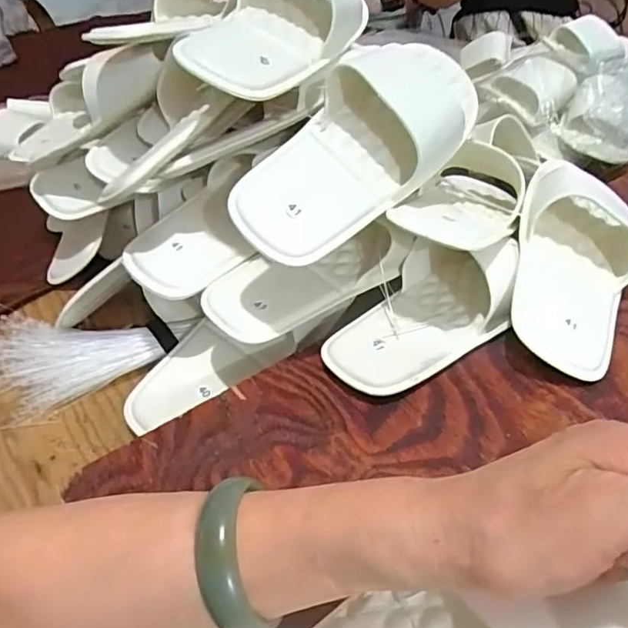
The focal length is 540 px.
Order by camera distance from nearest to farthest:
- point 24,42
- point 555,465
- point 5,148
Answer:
1. point 555,465
2. point 5,148
3. point 24,42

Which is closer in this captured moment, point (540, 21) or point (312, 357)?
point (312, 357)

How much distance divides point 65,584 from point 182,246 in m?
0.273

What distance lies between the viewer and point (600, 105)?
635 mm

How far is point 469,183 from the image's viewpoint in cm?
54.0

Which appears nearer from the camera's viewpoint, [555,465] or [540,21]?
[555,465]

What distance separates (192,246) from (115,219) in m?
0.264

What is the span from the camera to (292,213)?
36.3 cm

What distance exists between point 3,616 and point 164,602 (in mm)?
69

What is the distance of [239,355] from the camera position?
1.516 ft

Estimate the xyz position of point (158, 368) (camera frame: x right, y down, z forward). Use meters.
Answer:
(-0.132, 0.046, 0.460)

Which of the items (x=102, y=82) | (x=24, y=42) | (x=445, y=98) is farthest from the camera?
(x=24, y=42)

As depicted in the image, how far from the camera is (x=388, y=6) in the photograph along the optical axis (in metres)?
1.622

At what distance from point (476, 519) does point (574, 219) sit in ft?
1.183

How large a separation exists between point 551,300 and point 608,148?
1.349 feet

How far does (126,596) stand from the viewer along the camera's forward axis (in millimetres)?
223

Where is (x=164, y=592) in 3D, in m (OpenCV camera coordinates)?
(-0.061, 0.114, 0.224)

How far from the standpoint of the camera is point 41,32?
1937 millimetres

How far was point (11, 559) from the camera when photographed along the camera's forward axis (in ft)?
0.772

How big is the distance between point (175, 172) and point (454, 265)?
24.9 cm

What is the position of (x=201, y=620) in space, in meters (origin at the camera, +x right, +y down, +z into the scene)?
(-0.047, 0.127, 0.227)

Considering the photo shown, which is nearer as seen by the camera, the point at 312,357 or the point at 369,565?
the point at 369,565

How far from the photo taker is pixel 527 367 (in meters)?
0.393
